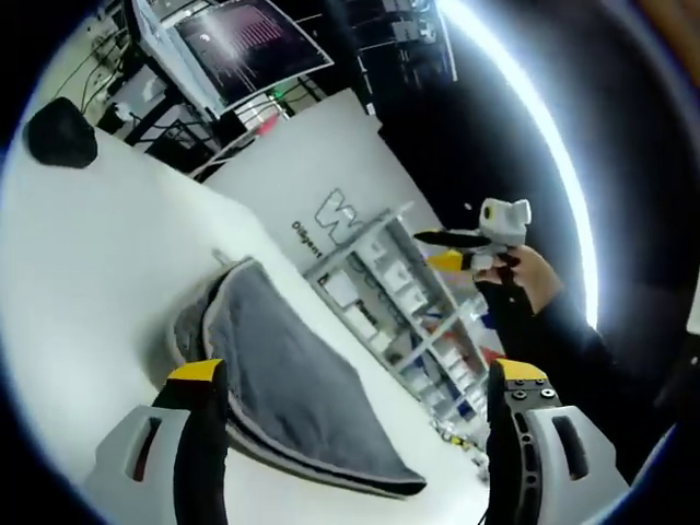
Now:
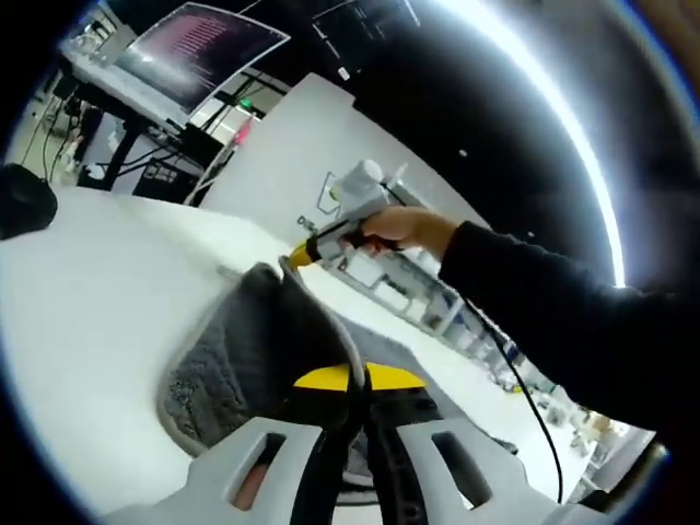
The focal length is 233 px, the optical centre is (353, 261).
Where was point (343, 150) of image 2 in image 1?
[356, 171]
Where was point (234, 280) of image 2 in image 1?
[225, 265]
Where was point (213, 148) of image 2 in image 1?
[237, 130]
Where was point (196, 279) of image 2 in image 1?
[195, 255]
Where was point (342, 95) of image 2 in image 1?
[371, 119]
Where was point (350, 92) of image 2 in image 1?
[378, 118]
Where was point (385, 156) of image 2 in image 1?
[394, 190]
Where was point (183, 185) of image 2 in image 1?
[198, 155]
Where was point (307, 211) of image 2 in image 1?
[305, 218]
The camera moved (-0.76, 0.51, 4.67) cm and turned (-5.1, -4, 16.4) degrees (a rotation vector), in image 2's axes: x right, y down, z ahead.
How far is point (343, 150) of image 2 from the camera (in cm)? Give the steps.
Match in image 1: (356, 171)
Lens distortion: too large to triangulate
Estimated depth ≈ 267.0 cm
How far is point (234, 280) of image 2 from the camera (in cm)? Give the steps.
Match in image 1: (225, 265)
Lens distortion: too large to triangulate
Estimated depth ≈ 28.8 cm
